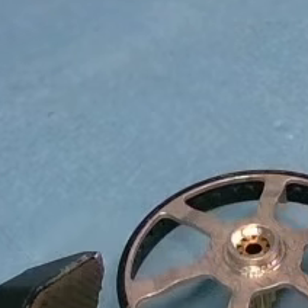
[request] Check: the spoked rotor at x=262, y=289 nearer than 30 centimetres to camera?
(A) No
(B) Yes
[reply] B
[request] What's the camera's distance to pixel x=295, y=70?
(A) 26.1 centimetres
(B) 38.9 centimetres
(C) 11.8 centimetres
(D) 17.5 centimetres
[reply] A
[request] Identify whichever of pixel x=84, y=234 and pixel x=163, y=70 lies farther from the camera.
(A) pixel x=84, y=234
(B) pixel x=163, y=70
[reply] B
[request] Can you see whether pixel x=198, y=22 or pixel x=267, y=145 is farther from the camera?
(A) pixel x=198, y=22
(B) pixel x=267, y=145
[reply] A
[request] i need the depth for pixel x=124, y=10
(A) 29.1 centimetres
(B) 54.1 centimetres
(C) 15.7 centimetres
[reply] A
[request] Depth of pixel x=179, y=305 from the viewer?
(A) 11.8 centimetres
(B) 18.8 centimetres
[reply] B
